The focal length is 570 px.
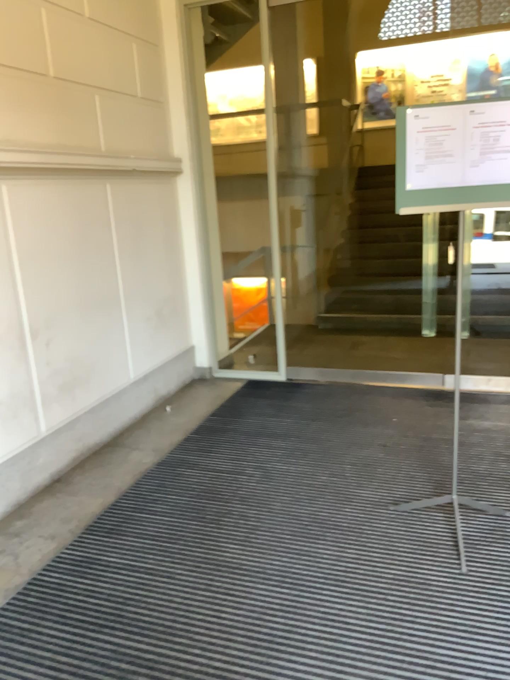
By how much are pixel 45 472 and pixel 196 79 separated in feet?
10.3

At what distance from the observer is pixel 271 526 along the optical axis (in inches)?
105

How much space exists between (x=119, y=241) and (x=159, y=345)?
94 cm

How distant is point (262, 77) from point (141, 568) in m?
3.51

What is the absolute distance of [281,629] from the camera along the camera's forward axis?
2.04 m

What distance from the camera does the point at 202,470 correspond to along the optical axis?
10.7 ft

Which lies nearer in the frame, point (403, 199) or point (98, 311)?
point (403, 199)

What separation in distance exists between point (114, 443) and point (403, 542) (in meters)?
1.96

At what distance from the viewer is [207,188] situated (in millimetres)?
4688

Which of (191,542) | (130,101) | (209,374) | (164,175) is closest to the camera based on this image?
(191,542)

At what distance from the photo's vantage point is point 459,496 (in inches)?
113

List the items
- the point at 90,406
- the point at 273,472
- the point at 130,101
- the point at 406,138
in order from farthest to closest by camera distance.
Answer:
the point at 130,101 > the point at 90,406 > the point at 273,472 > the point at 406,138

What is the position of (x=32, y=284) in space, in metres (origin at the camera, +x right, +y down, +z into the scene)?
(-1.18, -0.26, 3.03)

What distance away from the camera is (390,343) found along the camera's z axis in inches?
186

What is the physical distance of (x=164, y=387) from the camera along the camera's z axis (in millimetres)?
4492

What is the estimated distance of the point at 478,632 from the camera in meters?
1.98

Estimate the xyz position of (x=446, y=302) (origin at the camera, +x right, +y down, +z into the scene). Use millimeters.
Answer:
(1446, -223, 4281)

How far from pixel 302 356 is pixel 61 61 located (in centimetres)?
287

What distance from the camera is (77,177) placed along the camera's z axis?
11.2 feet

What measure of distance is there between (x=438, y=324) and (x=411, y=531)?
2089 millimetres

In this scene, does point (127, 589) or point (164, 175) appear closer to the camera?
point (127, 589)

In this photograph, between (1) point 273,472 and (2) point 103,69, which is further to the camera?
(2) point 103,69

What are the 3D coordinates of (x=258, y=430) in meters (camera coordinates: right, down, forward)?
(0.03, 0.65, 3.77)
